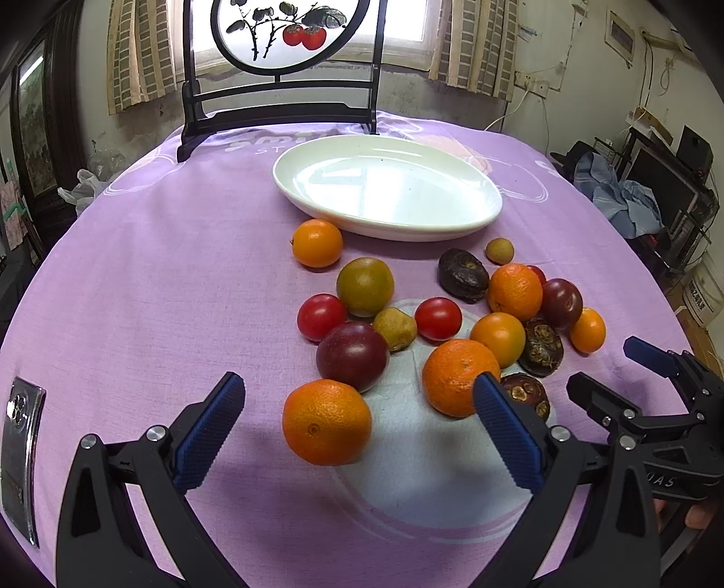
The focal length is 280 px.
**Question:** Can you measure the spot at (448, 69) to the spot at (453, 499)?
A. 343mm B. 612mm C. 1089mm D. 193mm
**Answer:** C

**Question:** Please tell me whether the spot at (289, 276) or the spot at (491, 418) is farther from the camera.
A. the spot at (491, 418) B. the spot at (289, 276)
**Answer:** B

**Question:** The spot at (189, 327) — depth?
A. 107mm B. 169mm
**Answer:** B

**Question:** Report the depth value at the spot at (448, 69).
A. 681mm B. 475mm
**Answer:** A

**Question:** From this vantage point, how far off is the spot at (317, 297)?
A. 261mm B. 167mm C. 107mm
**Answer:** B

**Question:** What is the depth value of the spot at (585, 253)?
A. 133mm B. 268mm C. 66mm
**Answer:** B

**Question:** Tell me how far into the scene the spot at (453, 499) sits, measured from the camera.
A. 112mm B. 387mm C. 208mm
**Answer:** A

